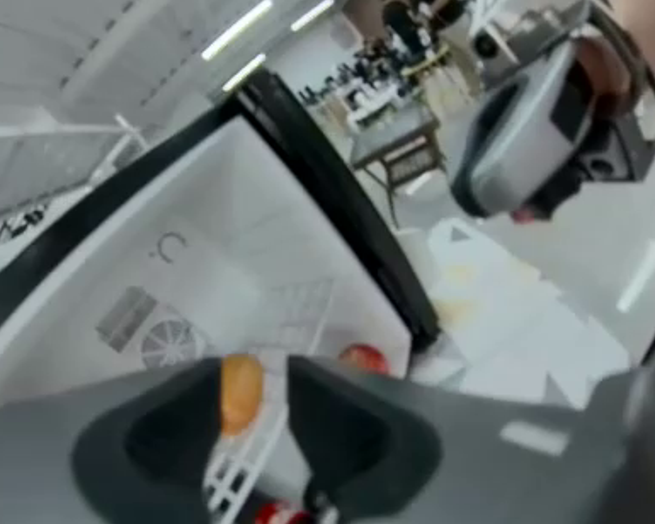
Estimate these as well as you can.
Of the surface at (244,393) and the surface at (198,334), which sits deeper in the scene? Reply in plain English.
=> Probably the surface at (198,334).
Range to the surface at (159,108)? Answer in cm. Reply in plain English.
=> The camera is 305.3 cm from the surface at (159,108).
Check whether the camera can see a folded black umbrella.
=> No.
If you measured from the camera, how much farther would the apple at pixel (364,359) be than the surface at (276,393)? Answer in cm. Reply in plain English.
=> Roughly 9.4 cm.
